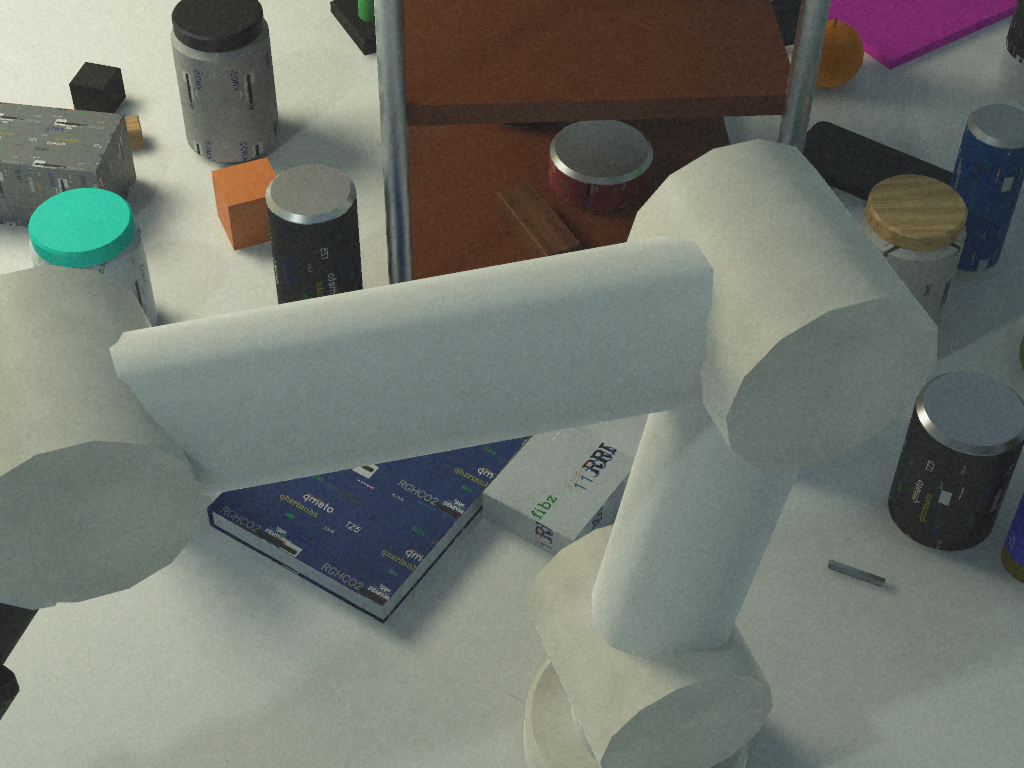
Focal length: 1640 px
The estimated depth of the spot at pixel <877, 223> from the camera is 116.2 cm.
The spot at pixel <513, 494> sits 112.6 cm from the camera.
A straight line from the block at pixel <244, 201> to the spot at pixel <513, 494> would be 35.4 cm long.
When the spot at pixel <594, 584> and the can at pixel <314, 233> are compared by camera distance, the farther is the can at pixel <314, 233>.
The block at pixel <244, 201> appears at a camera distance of 130.3 cm.
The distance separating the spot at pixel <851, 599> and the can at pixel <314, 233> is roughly 45.6 cm.
